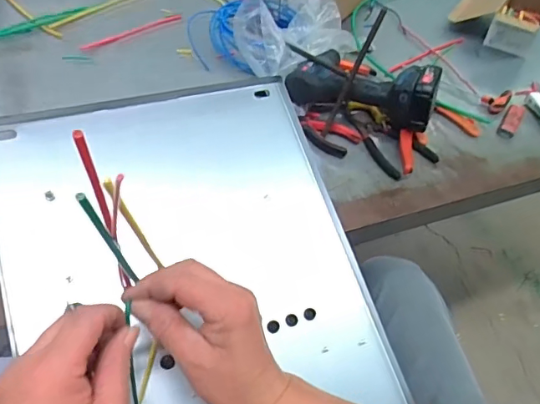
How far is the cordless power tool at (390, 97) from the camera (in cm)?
75.4
